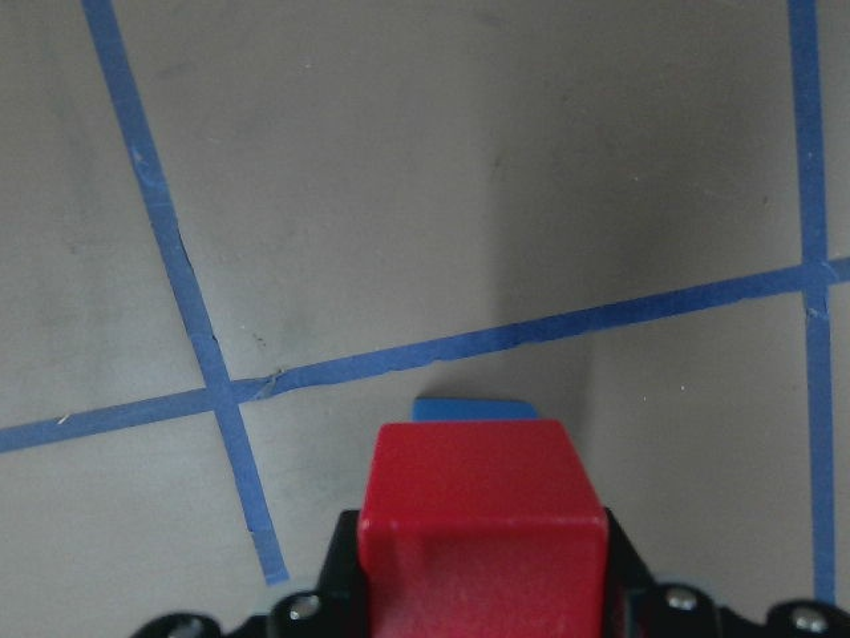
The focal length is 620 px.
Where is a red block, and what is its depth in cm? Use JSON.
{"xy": [482, 541], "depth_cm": 12.2}
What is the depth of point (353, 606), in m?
0.119
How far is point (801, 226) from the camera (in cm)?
23.3
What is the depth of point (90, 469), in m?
0.252
